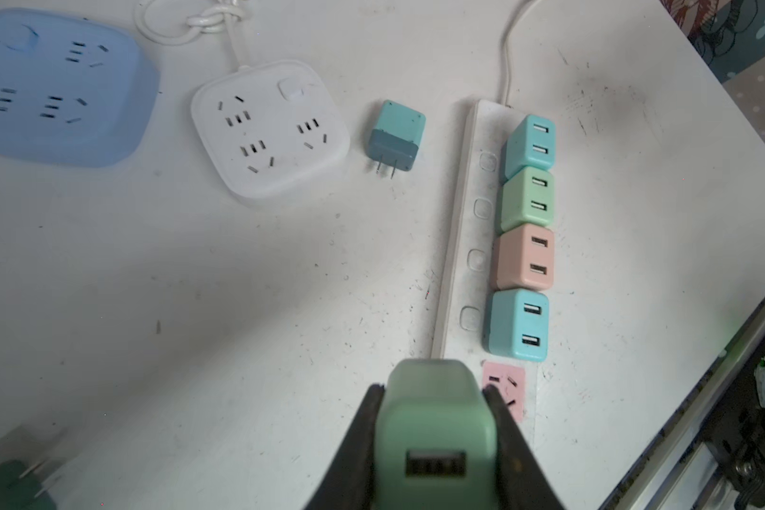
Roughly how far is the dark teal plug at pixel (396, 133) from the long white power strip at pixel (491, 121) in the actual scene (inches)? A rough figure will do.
4
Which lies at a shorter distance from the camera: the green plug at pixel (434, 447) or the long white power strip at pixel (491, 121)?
green plug
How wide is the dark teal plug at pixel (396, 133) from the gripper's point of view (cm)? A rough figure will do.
4
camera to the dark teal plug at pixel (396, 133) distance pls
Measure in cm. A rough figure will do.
27
